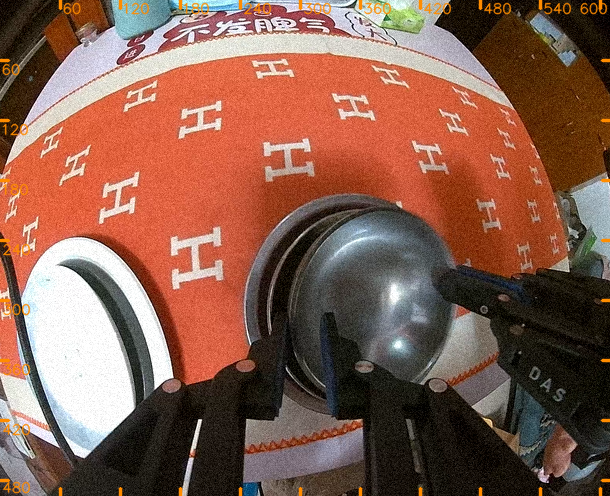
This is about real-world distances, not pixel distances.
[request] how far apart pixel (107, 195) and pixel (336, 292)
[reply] ~23.8 cm
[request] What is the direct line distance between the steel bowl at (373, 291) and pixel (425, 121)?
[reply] ~27.0 cm
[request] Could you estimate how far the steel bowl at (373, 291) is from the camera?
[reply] ~13.3 cm
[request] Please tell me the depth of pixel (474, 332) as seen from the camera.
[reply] ~21.4 cm
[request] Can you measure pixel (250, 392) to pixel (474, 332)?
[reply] ~26.3 cm
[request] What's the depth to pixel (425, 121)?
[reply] ~26.6 cm
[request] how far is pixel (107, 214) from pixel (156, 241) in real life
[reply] ~7.0 cm
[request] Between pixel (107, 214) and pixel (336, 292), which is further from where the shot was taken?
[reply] pixel (107, 214)
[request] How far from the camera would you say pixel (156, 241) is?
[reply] ~18.1 cm
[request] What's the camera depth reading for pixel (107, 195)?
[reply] ~17.9 cm
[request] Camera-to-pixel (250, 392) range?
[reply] ~6.6 cm
